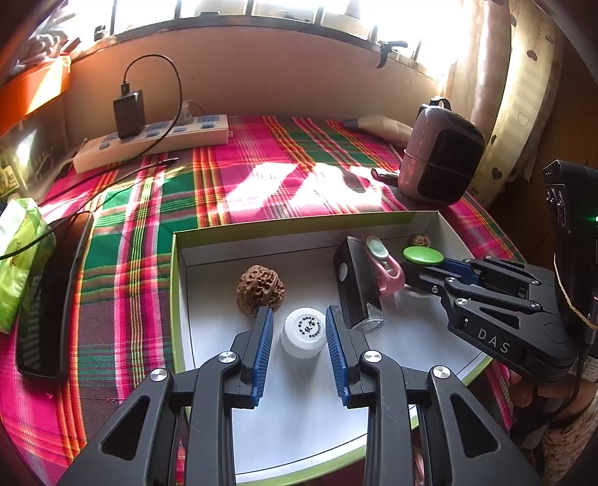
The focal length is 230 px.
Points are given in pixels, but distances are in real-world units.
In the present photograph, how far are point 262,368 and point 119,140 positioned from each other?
357mm

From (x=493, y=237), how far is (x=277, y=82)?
49.6 cm

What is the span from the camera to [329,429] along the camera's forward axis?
0.340 feet

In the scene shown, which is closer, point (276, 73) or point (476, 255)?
point (476, 255)

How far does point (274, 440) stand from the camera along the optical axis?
0.095m

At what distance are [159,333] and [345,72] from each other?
0.550 meters

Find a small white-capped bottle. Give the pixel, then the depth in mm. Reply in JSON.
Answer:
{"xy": [304, 333], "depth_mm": 122}

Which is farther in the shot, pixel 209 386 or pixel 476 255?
pixel 476 255

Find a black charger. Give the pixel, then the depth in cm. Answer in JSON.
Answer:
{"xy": [129, 114], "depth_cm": 21.0}

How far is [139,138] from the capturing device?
9.28 inches

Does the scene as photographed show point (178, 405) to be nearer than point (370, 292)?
Yes

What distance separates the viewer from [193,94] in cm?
33.1

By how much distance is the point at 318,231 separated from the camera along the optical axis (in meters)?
0.173

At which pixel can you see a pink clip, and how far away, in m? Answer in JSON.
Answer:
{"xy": [387, 267], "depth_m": 0.163}

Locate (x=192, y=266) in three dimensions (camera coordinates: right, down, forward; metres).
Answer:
(-0.077, 0.009, 0.155)

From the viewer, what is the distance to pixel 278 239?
0.540 feet

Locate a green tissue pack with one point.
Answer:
(17,258)

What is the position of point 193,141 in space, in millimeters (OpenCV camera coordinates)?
(-145, -155, 266)

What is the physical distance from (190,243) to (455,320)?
0.169 m

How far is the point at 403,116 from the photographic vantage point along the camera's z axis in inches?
19.41

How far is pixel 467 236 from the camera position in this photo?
260 mm

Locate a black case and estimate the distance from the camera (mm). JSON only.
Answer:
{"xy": [357, 279], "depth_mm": 142}
